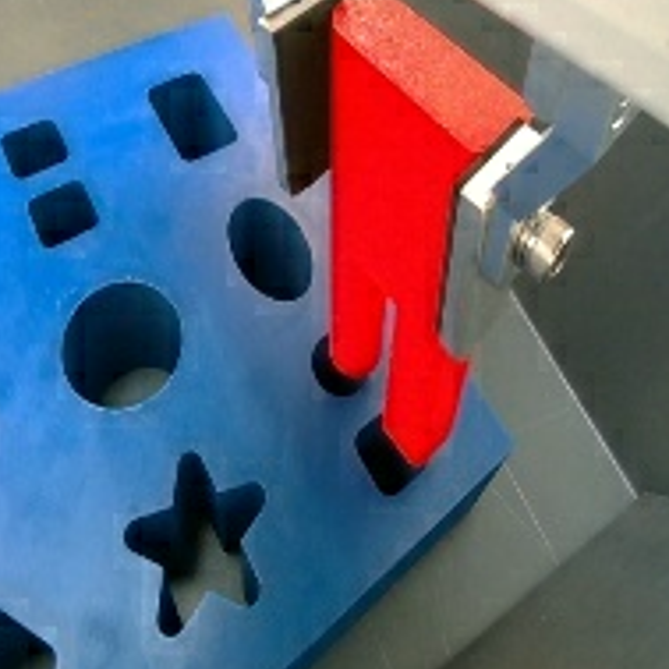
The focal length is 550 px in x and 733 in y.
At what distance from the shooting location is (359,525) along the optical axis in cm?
19.1

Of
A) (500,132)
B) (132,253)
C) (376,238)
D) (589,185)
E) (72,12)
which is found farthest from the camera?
(72,12)

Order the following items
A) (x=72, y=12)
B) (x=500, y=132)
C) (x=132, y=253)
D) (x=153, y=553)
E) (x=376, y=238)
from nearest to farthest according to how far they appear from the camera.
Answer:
(x=500, y=132)
(x=376, y=238)
(x=153, y=553)
(x=132, y=253)
(x=72, y=12)

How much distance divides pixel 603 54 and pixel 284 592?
151 mm

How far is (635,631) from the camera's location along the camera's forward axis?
0.198 metres

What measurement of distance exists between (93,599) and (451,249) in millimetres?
136

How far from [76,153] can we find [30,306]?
62 millimetres

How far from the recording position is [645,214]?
245mm

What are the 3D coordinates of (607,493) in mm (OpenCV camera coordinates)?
(134, 59, 263)

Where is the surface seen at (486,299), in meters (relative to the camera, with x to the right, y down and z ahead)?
(0.033, -0.006, 0.118)

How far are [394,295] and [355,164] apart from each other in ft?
0.092

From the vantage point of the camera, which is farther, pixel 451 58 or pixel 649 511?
pixel 649 511

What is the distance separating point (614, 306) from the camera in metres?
0.263

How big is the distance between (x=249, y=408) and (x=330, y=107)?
0.094 metres

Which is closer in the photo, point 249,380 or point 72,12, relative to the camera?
point 249,380

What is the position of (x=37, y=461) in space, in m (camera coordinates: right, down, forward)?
(-0.099, 0.032, 0.187)

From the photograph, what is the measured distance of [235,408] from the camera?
0.204 meters

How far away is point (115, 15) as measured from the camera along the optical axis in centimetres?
36.6

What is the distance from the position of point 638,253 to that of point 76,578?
25.0 cm

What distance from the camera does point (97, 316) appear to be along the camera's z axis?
22.5 centimetres

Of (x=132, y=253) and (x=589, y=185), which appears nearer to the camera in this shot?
(x=132, y=253)

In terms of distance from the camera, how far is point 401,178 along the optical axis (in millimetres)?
126

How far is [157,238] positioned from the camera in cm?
23.3
